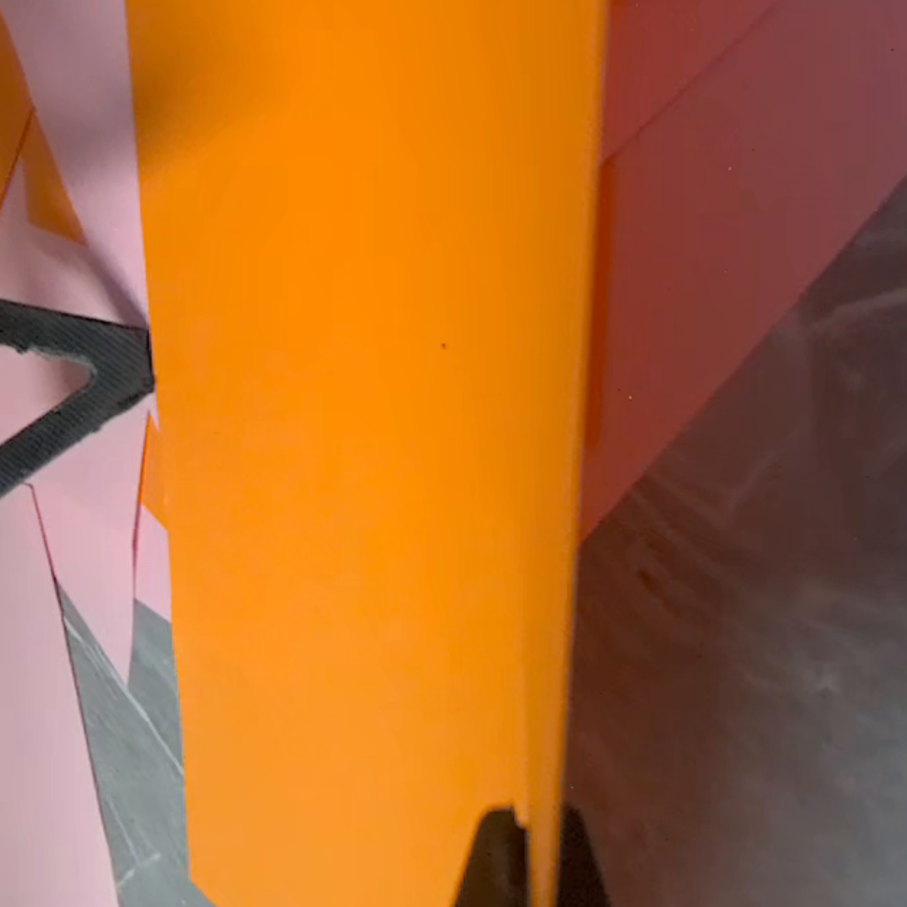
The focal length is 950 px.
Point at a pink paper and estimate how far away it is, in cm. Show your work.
Location: (753, 179)
Edge pixels: (746, 31), (906, 173)
Apparent span = √((906 − 746)² + (173 − 31)²) = 214 px
Actual span ≈ 2.5 cm
Depth = focal length × actual span / apparent span = 950 × 2.5 / 214 = 11.1 cm
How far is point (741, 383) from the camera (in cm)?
12.4
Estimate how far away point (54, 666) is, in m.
0.327
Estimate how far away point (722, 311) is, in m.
0.124
